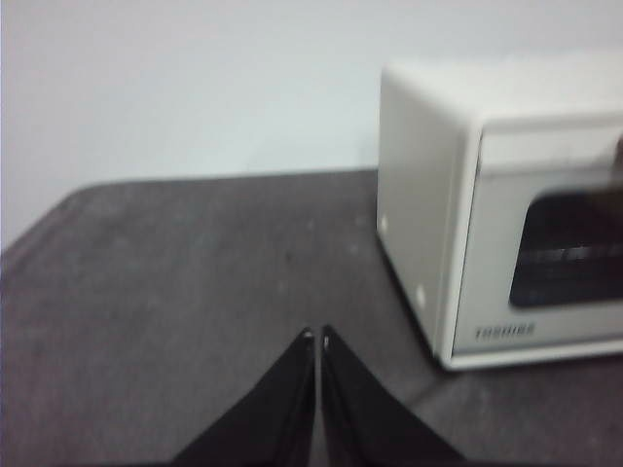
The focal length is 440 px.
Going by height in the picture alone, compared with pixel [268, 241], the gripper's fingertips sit lower.
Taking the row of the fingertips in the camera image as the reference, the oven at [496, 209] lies above it.
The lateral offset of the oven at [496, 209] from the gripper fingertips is 10 cm right.
